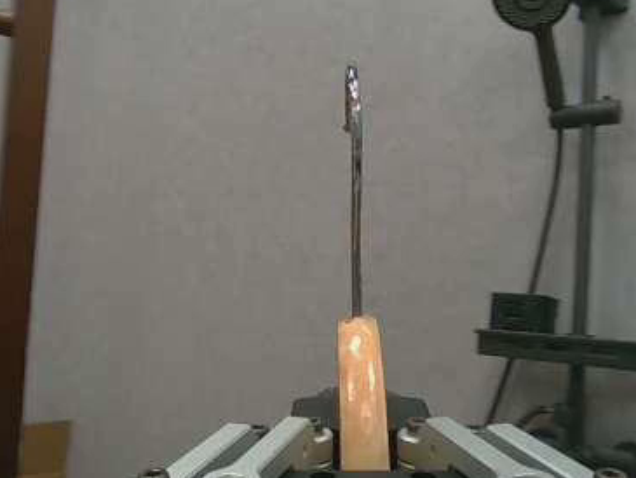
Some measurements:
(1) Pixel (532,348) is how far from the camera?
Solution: about 992 mm
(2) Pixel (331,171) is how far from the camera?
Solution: about 1433 mm
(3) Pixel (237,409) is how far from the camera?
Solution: about 1525 mm
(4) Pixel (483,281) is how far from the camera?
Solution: about 1188 mm
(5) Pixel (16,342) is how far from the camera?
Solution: about 624 mm
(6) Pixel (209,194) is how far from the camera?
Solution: about 1669 mm
